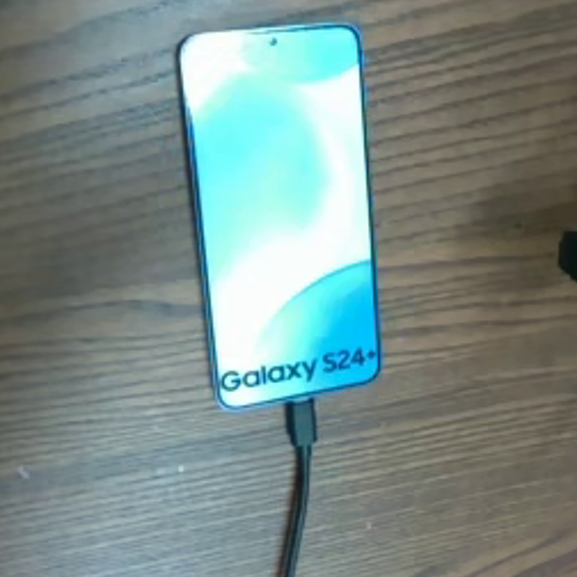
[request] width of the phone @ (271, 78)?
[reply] around 0.073 m
